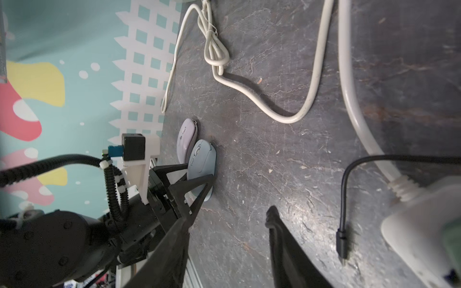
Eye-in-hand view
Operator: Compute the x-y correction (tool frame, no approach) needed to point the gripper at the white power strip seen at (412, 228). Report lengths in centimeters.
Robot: 10.4 cm to the right, 0.6 cm up
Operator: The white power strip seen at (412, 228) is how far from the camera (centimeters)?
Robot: approximately 9.0 cm
